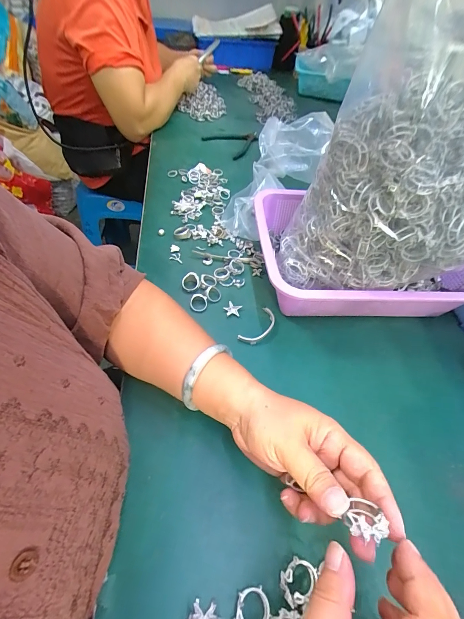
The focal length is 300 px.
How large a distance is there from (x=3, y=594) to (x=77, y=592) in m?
0.04

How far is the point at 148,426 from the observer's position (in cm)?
30.8

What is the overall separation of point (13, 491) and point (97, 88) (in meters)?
0.77

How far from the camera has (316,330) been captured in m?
0.40

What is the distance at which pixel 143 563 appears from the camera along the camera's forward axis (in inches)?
9.39

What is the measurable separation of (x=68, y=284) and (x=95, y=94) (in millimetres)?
672

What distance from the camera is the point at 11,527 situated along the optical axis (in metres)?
0.16

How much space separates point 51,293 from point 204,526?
236 mm

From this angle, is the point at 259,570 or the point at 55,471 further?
the point at 259,570

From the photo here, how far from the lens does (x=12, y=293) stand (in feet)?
0.61

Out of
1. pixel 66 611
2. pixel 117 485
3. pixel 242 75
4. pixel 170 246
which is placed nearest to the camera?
pixel 66 611

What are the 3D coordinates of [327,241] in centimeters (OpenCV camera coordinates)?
(10.7, -7.6, 33.2)

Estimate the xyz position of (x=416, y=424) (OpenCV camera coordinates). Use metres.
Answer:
(0.207, 0.129, 0.334)

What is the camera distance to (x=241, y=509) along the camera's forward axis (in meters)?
0.27

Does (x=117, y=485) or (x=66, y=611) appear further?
(x=117, y=485)

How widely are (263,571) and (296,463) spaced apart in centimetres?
11.2

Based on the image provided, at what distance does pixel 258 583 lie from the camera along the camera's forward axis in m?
0.24

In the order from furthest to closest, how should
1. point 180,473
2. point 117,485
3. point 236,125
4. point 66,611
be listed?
point 236,125 > point 180,473 > point 117,485 > point 66,611

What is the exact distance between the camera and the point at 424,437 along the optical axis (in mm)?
324

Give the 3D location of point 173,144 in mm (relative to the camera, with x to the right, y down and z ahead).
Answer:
(-133, -373, 671)

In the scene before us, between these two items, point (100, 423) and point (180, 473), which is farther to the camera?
point (180, 473)

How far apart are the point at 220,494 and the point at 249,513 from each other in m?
0.03

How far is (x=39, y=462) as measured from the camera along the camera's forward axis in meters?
0.17
